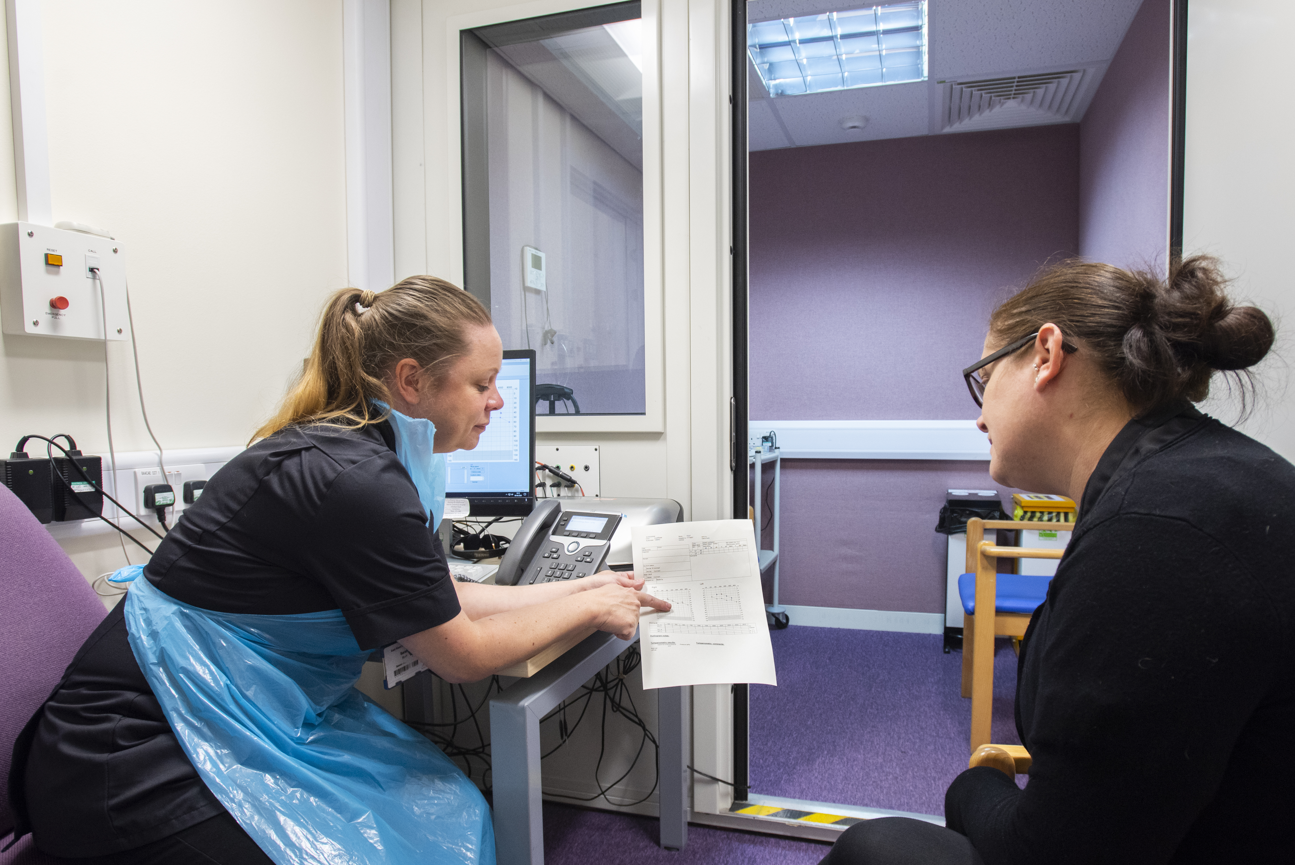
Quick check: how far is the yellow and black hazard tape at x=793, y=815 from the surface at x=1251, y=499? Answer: 1.34 meters.
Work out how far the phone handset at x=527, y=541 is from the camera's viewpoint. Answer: 1.51 meters.
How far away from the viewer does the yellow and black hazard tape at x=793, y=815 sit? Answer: 1.91 meters.
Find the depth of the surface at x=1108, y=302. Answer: 0.98 meters.
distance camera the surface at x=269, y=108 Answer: 1.81 meters.
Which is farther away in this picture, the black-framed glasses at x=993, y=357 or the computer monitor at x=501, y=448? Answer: The computer monitor.
